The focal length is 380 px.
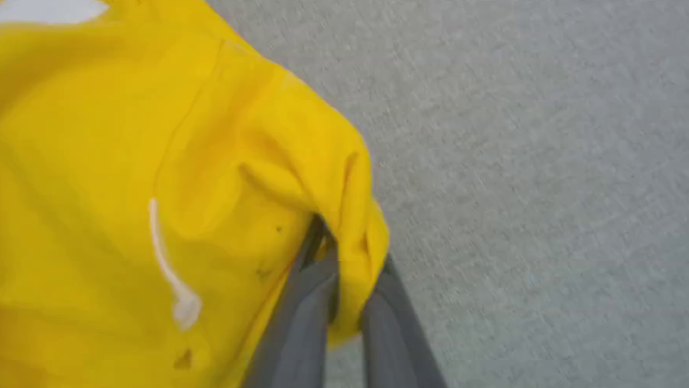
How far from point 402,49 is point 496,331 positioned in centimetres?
12.3

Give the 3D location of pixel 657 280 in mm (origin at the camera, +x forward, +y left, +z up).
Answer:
(140, -113, -31)

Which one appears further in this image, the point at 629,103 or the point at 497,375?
the point at 629,103

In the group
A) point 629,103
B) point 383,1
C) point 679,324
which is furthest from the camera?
point 383,1

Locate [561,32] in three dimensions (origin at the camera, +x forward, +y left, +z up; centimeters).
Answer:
(17.2, -9.8, 7.3)

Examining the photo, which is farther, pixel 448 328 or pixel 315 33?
pixel 315 33

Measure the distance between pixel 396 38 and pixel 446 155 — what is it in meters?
0.061

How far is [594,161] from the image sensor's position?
154 mm

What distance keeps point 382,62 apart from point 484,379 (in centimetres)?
13.3

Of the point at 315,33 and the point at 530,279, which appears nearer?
the point at 530,279

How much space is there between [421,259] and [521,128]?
69 millimetres

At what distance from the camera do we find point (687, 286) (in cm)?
13.8

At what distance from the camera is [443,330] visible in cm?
14.1

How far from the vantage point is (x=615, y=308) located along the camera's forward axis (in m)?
0.140

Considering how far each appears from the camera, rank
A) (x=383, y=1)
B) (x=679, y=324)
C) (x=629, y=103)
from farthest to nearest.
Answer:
(x=383, y=1), (x=629, y=103), (x=679, y=324)

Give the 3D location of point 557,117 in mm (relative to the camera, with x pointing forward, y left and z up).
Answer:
(160, -89, 32)

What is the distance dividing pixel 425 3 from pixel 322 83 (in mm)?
66

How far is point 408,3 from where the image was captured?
0.592 ft

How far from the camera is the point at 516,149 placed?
0.156 m

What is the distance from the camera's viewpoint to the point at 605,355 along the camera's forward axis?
136 mm

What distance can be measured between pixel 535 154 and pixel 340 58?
0.303 feet

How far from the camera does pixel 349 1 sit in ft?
0.593

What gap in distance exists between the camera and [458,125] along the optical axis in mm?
160
